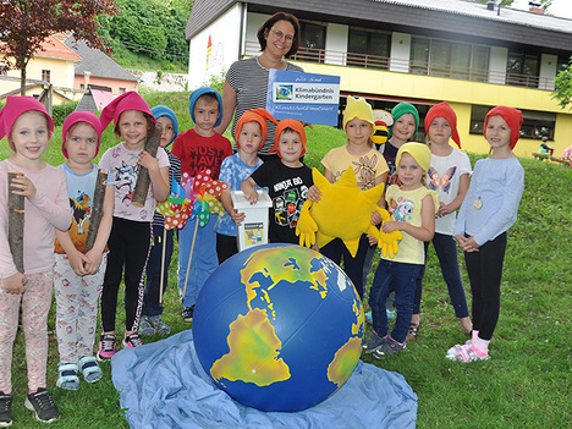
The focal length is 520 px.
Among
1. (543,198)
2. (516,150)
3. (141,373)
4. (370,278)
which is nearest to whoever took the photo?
(141,373)

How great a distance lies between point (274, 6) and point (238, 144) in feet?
63.0

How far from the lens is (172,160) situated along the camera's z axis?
474 cm

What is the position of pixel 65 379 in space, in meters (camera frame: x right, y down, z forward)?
(-1.63, 1.22, 3.86)

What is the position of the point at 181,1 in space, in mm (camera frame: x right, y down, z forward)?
(-15928, -32451, 79111)

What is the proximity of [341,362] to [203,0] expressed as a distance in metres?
30.7

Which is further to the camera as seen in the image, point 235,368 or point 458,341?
point 458,341

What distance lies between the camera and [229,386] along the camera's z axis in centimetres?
331

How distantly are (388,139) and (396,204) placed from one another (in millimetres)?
1016

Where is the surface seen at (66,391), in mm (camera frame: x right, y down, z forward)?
(-1614, 1305, 3834)

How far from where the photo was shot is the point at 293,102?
16.2 feet

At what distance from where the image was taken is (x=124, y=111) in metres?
4.18

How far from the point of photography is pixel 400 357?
4.75m

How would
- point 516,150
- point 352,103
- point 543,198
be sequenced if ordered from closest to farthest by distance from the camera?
point 352,103 < point 543,198 < point 516,150

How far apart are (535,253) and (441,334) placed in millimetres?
4076

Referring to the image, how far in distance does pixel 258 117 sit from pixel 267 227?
3.24ft

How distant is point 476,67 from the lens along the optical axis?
27.9 metres

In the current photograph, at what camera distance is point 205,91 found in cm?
489

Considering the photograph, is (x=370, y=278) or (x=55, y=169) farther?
(x=370, y=278)

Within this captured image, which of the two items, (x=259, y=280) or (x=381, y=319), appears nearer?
(x=259, y=280)

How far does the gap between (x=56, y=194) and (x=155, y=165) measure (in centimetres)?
91

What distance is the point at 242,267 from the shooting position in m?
3.36

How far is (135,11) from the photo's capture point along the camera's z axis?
7171 cm
